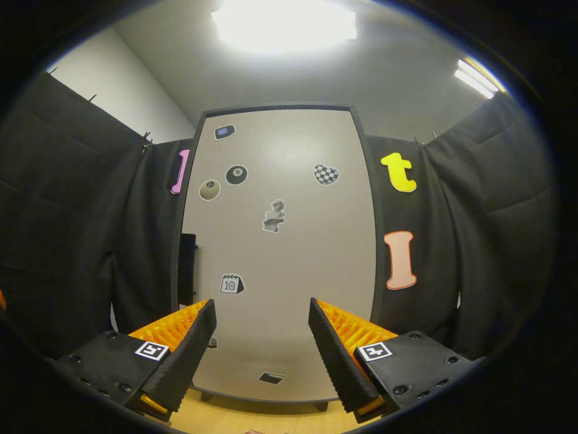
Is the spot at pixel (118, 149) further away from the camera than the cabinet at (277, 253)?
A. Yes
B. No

A

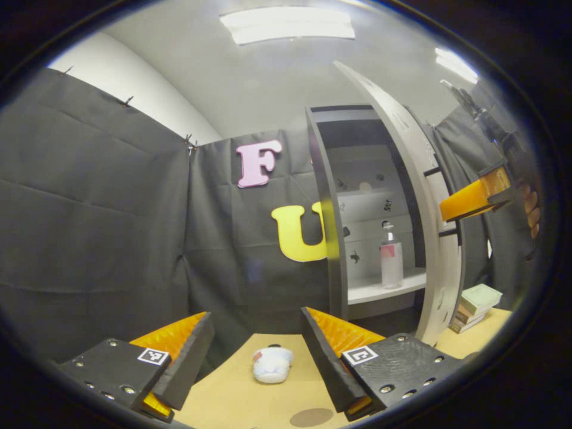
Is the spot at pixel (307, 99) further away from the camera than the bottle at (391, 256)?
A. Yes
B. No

A

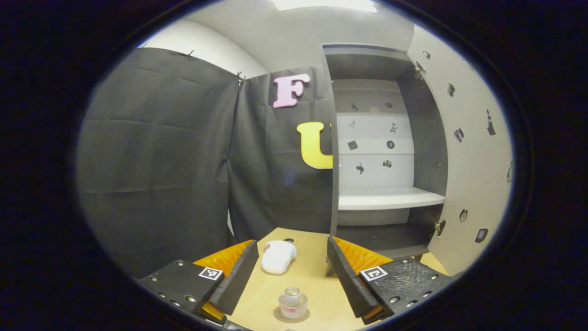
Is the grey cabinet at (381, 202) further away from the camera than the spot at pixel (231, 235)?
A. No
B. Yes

A

